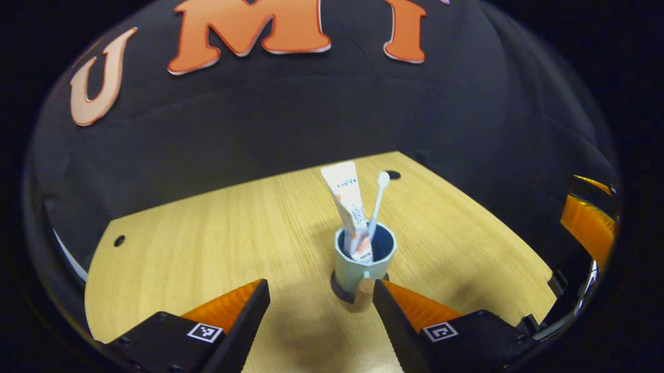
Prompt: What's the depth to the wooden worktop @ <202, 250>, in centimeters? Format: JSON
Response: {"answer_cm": 30.1}

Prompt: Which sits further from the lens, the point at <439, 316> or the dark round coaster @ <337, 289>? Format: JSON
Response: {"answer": "dark round coaster @ <337, 289>"}

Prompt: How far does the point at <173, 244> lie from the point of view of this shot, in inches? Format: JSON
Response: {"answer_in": 11.9}

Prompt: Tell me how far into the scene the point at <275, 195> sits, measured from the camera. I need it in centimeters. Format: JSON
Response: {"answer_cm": 46.7}

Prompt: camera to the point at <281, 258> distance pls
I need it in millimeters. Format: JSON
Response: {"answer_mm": 304}

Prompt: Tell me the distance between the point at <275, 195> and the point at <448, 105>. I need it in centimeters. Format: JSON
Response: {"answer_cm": 71.6}

